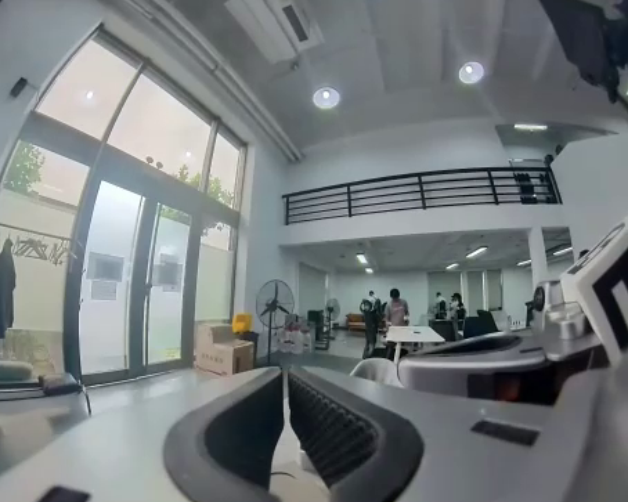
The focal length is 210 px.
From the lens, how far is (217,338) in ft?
7.958

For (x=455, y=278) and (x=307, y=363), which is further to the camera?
(x=455, y=278)

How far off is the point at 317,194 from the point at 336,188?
440mm

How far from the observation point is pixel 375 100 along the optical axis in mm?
4159

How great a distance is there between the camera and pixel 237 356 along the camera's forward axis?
7.489 feet

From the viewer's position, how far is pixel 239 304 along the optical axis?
3.290 metres

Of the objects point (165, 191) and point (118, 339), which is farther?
point (165, 191)

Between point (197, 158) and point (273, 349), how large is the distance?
3703 millimetres

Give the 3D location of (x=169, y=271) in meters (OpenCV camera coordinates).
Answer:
(-1.900, 0.268, 2.329)

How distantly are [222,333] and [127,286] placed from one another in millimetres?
1360

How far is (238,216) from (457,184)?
4172mm

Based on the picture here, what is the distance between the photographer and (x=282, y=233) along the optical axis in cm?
448.7

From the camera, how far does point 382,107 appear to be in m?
4.294

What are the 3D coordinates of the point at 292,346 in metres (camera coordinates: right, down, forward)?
(-0.374, 1.837, 3.752)

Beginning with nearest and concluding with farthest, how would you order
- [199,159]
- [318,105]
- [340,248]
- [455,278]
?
1. [199,159]
2. [318,105]
3. [340,248]
4. [455,278]

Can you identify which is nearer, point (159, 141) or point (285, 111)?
point (159, 141)

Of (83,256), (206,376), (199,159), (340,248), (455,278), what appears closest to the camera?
(83,256)

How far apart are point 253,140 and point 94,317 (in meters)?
4.107

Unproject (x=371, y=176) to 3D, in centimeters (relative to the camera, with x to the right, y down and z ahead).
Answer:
(120.1, -152.9, 418.7)

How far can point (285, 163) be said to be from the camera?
5.029 m

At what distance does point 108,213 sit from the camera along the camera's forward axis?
63.79 inches

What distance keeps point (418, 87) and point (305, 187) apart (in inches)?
132.94

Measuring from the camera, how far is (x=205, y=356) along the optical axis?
2.302 m
